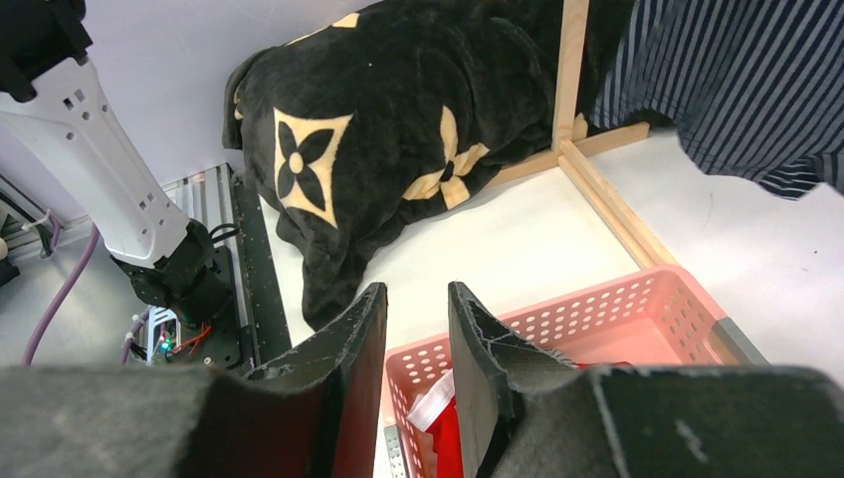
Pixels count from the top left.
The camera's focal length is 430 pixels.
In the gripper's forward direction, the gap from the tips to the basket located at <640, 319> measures 13 cm.
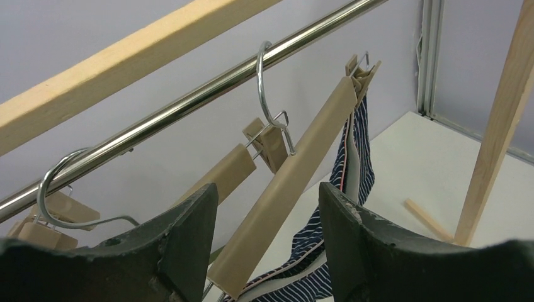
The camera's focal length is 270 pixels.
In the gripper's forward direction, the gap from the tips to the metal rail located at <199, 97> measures 3 cm.
